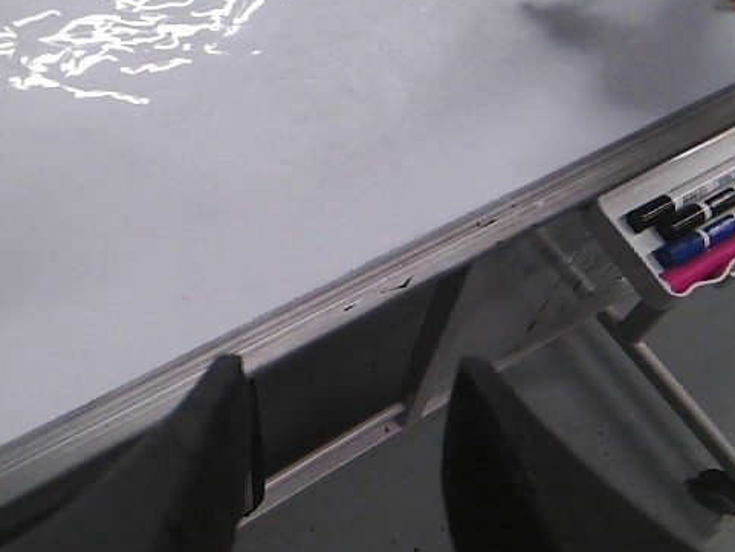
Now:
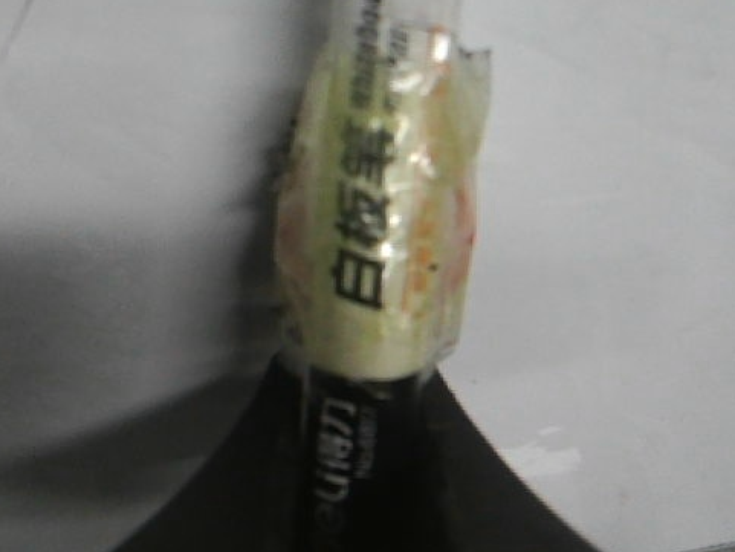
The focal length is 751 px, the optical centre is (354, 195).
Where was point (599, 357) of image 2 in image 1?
[130, 214]
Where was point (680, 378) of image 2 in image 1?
[189, 214]
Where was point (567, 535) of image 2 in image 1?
on the gripper
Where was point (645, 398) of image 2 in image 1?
[173, 231]
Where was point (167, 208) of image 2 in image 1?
out of view
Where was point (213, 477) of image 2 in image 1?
on the gripper
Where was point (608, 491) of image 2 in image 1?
[182, 294]
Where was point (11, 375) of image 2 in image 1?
out of view
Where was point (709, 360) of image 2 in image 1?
[201, 199]
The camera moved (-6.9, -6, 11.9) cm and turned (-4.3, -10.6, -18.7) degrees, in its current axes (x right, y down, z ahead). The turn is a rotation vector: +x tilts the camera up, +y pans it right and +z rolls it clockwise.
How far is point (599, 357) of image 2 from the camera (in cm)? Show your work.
Same point in image 1: (130, 214)
Lens distortion: small
Without the rotation = (130, 214) rotated by (4.3, 10.6, 18.7) degrees = (287, 110)
Parallax in x = 287 − 599 = -312 px
Pixels from centre = 287 − 354 = -67 px
Depth = (focal length × move right − pixels from centre × move ahead) / parallax = (751 × (-6.9) − (-67) × 11.9) / (-312) = (-5181.9 − (-797.3)) / (-312) = -4384.6 / (-312) = 14.1 cm
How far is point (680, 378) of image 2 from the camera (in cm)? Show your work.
Same point in image 1: (189, 214)
Lens distortion: small
Without the rotation = (189, 214) rotated by (4.3, 10.6, 18.7) degrees = (339, 128)
Parallax in x = 339 − 680 = -341 px
Pixels from centre = 339 − 354 = -15 px
Depth = (focal length × move right − pixels from centre × move ahead) / parallax = (751 × (-6.9) − (-15) × 11.9) / (-341) = (-5181.9 − (-178.5)) / (-341) = -5003.4 / (-341) = 14.7 cm
